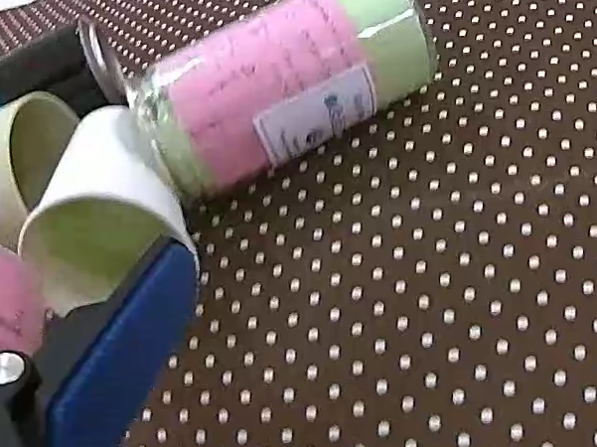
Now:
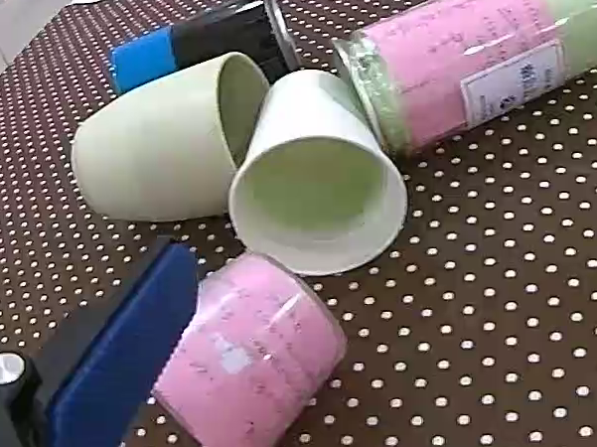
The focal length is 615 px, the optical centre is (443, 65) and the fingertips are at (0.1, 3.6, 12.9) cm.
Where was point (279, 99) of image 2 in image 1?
[71, 146]
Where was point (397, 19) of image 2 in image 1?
[191, 49]
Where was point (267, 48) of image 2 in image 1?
[82, 81]
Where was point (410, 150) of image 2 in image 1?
[212, 194]
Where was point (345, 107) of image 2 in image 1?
[134, 154]
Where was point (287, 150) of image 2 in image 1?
[65, 207]
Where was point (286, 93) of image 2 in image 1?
[77, 139]
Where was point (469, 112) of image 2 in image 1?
[270, 151]
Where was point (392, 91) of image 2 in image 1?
[181, 134]
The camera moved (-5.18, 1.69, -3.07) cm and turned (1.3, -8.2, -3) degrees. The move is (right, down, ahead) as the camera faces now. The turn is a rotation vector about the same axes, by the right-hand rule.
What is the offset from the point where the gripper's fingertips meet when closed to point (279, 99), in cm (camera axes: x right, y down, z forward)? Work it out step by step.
In image 1: (71, 146)
Lens distortion: too large to triangulate
Depth by eye ≈ 28.2 cm
Right of the camera ≈ -7.7 cm
Down from the camera ≈ 1.6 cm
From the fingertips = (right, down, depth) − fingertips = (-7.7, 1.6, 28.2) − (0.1, 3.6, 12.9) = (-7.8, -2.0, 15.3) cm
Would the fingertips close on that exact spot? no
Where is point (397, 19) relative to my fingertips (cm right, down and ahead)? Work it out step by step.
In image 1: (191, 49)
Lens distortion: too large to triangulate
Depth by eye ≈ 29.8 cm
Right of the camera = (x − centre x) × depth / focal length = (397 − 443) × 29.8 / 615 = -2.2 cm
Down from the camera = (y − centre y) × depth / focal length = (19 − 65) × 29.8 / 615 = -2.2 cm
From the fingertips = (right, down, depth) − fingertips = (-2.2, -2.2, 29.8) − (0.1, 3.6, 12.9) = (-2.3, -5.8, 16.9) cm
Would the fingertips close on that exact spot? no
